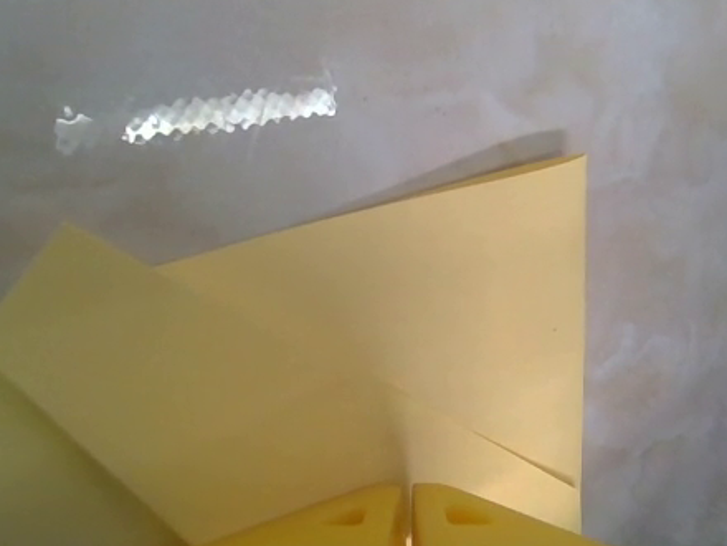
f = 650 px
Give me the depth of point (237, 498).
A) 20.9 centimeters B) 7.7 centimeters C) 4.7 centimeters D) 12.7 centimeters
B)
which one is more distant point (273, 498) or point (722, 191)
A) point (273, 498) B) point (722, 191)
B)
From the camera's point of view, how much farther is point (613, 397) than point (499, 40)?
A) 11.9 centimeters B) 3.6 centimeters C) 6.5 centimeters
B)
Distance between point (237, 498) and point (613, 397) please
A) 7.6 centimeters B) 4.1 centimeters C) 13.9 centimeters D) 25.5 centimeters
A)
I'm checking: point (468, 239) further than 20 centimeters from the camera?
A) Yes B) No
B)
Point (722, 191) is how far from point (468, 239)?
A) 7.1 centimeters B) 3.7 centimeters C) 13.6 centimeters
A)
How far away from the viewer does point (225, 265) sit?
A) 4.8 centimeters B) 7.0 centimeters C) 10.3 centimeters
B)
